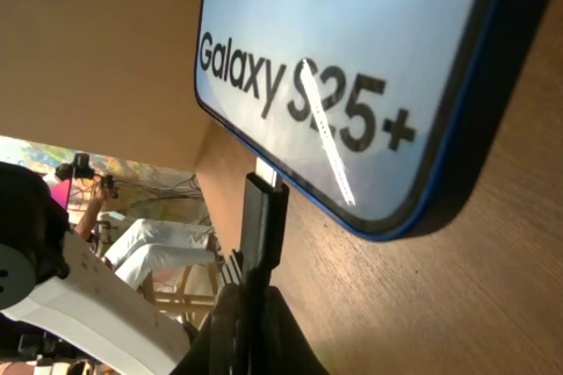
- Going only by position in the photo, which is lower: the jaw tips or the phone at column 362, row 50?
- The jaw tips
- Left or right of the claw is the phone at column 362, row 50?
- Right
